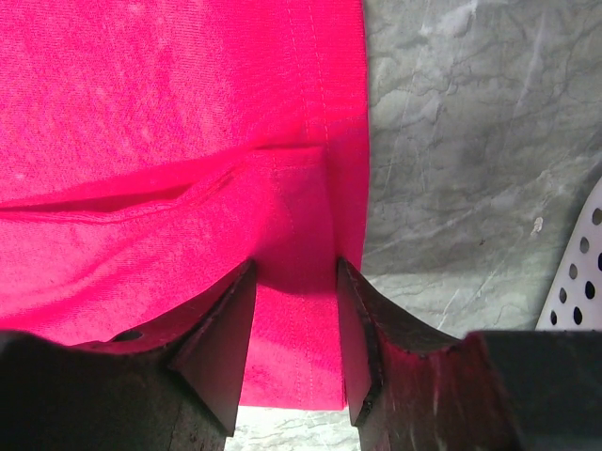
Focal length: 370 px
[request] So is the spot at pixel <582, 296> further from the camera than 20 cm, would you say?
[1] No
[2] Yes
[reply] 1
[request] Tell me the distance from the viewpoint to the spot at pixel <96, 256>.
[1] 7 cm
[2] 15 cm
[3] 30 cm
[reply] 2
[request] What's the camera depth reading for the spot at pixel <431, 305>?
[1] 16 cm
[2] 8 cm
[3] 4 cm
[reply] 1
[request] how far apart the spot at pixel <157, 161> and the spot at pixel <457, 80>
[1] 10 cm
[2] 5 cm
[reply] 1
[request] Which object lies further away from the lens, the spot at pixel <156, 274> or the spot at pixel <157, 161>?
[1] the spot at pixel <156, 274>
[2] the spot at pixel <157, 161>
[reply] 1
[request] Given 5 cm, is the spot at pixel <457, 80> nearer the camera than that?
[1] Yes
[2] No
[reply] 2
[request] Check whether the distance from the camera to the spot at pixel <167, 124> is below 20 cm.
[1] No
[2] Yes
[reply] 2
